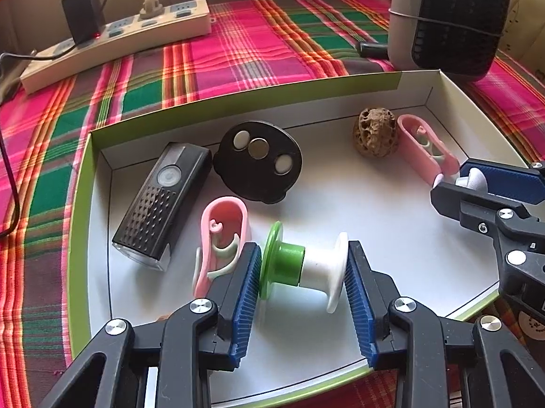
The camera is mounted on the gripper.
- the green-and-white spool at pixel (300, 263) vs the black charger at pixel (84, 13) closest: the green-and-white spool
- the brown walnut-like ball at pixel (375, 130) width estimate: 2.7 cm
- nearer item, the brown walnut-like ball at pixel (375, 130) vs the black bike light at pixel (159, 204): the black bike light
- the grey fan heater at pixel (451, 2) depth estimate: 18.2 cm
